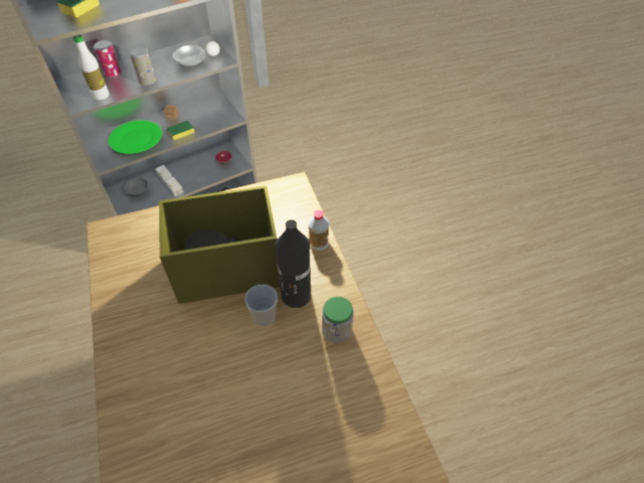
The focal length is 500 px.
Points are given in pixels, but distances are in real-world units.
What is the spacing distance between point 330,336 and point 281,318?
0.160m

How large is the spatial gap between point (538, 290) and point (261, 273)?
5.020ft

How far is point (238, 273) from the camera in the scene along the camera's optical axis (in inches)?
53.93

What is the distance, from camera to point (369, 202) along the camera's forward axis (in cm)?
270.6

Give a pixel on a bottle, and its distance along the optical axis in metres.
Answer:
[318, 230], 1.473 metres

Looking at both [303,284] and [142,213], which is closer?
[303,284]

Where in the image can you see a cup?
(262, 302)

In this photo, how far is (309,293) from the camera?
1398mm

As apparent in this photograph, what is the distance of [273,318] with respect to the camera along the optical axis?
136.6 cm

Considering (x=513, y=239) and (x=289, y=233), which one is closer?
(x=289, y=233)

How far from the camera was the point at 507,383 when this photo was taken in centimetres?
204.9

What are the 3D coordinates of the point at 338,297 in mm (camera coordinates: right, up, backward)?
(43, -146, -1298)

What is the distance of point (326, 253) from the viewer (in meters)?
1.539

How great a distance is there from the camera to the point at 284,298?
1.398 meters

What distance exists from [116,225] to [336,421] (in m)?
0.943

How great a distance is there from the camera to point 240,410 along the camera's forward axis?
4.025 ft

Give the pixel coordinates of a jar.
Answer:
(337, 319)

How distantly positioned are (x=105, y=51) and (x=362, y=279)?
56.69 inches

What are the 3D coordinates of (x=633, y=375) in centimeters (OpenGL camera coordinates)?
(129.5, -55.9, -207.1)

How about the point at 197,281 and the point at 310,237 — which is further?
the point at 310,237
